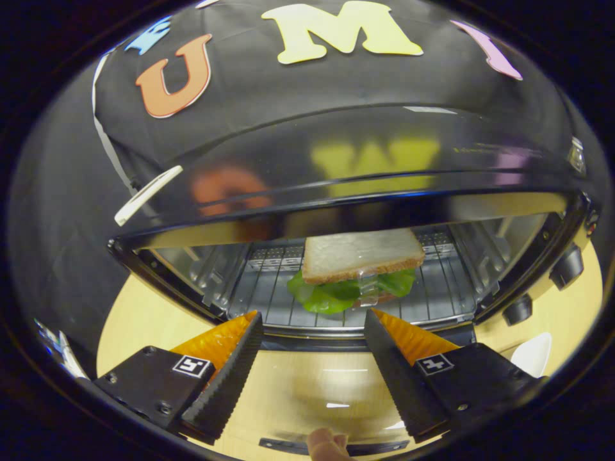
**Question:** The point at x=377, y=89 farther than the point at x=410, y=359 by, in mm?
**Answer:** 258 millimetres

**Question:** Figure out whether the point at x=282, y=90 or the point at x=168, y=255 is nearer the camera.
**Answer:** the point at x=168, y=255

**Question:** Which has more distance from the camera: the point at x=168, y=338 or the point at x=196, y=258?
**Answer:** the point at x=168, y=338

**Question:** What's the z-distance of the point at x=246, y=346 from the camera, in mm?
**Answer:** 96 millimetres

